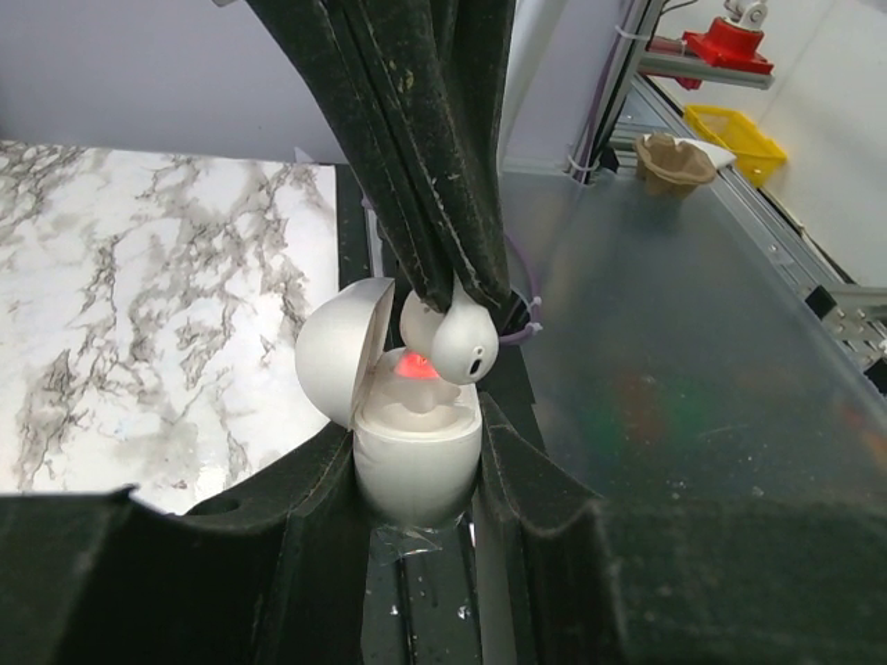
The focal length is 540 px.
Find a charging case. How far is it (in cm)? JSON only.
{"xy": [413, 421], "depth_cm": 9.6}
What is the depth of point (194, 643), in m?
0.046
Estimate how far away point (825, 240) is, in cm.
220.2
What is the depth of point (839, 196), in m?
2.139
